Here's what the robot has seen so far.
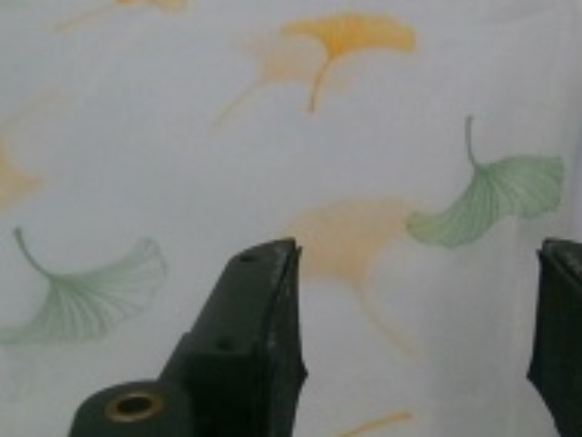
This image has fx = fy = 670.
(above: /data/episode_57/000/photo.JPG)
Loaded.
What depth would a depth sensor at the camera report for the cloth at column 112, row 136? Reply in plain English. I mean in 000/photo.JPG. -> That's 26.5 cm.
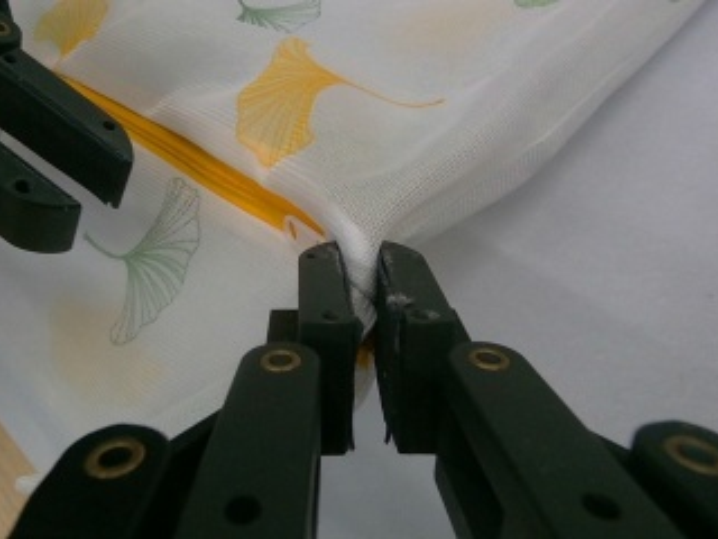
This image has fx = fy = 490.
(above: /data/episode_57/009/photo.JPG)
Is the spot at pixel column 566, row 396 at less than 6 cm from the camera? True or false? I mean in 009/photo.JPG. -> false
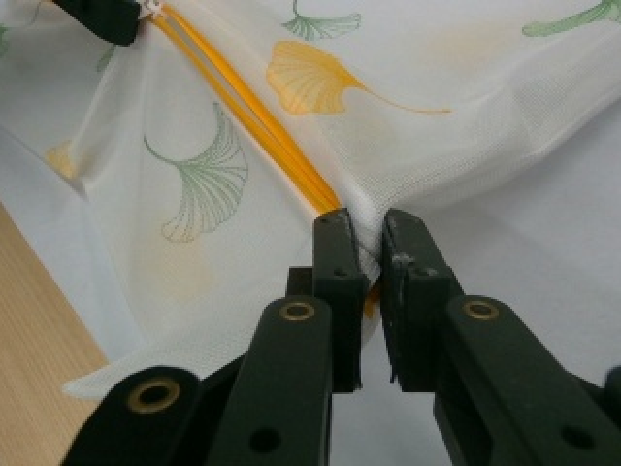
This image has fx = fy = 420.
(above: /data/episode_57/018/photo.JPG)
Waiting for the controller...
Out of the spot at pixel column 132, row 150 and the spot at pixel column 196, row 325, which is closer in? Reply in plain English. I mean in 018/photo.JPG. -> The spot at pixel column 196, row 325 is closer.
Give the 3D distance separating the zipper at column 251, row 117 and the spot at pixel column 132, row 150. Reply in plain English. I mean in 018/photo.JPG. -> Somewhere around 9.1 cm.
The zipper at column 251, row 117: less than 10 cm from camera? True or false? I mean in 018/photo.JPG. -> false
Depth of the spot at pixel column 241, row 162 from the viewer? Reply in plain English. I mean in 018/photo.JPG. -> 18.9 cm, roughly.
